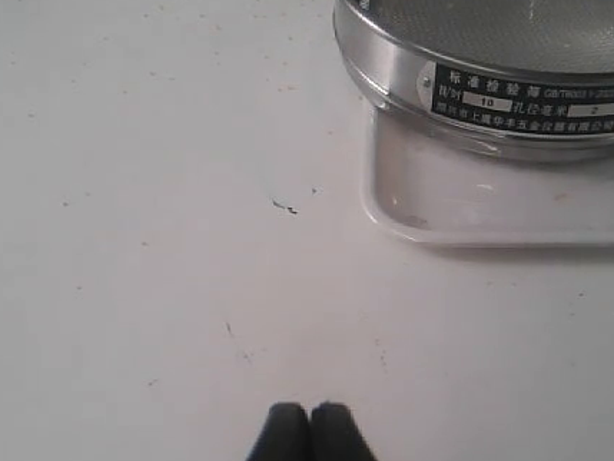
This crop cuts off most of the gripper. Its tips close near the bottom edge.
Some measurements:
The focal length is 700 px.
**Work out how far left or right the tray near (530,212) is from the claw. I need it in centimeters. Roughly is fine. Leave out the unit. Count right as positive.**
10

**tcp to the labelled sieve near (528,99) along the approach axis, how far
I need it in centimeters. Roughly is fine. Leave out the unit.**
13

**Forward distance along the gripper's axis, fingertips to the tray near (530,212), in centimeters? Roughly is fine. Leave out the unit.**
19

